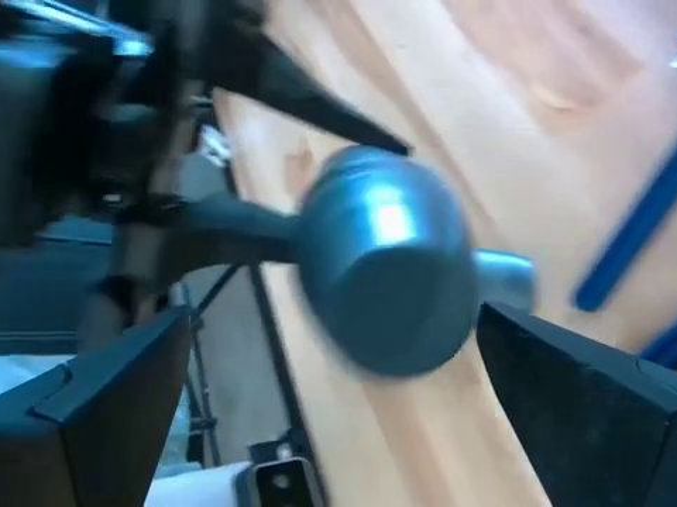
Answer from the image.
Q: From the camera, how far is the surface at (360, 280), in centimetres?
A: 11.2 cm.
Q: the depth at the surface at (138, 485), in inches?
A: The camera is 3.1 in from the surface at (138, 485).
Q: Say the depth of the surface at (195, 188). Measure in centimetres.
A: About 51.3 cm from the camera.
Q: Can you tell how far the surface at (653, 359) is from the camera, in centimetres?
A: Close to 17.6 cm.
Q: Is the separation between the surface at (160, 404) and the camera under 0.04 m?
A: no
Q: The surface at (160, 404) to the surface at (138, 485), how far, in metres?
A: That's roughly 0.014 m.
